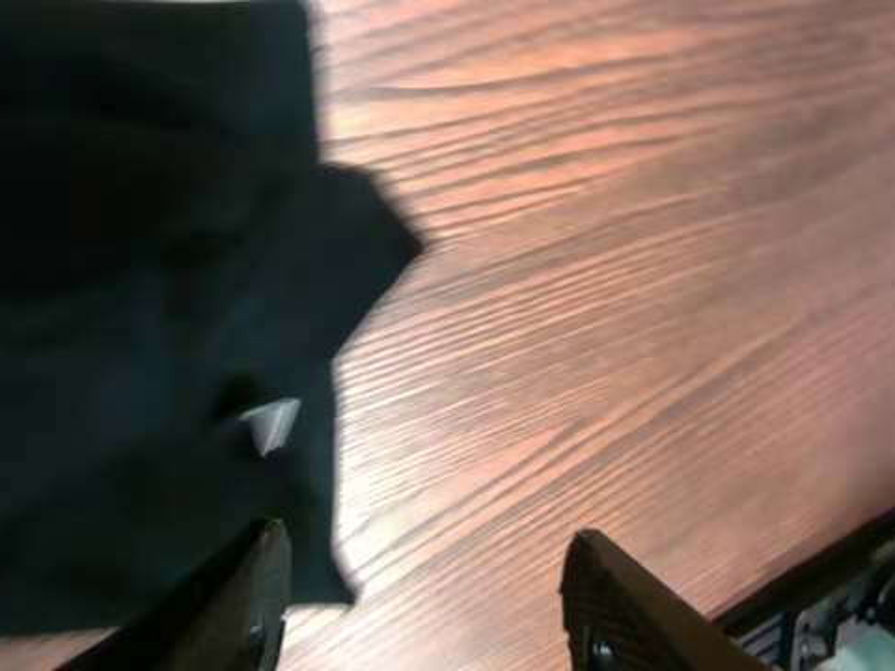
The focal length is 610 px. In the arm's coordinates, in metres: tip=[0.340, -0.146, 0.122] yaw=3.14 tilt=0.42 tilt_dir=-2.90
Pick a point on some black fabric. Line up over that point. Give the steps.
Black fabric: pixel (116, 269)
Where the gripper would land: (274, 309)
Offset right in the image ≈ -0.047 m
Offset up in the image ≈ 0.019 m
Image right, in the arm's axes = (cos(yaw), sin(yaw)) = (cos(3.14), sin(3.14)) = (-1.000, 0.002)
Image up, in the arm's axes = (-sin(yaw), cos(yaw)) = (-0.002, -1.000)
Move = offset right × image right + offset up × image up = -0.047 × (-1.000, 0.002) + 0.019 × (-0.002, -1.000) = (0.047, -0.019) m
New position = tip + move = (0.340, -0.146) + (0.047, -0.019) = (0.387, -0.165) m
Length of the move = √(0.047² + (-0.019)²) = 0.051 m
Lined up before moving (within 0.02 m)? 0.051 ≥ 0.02, so no
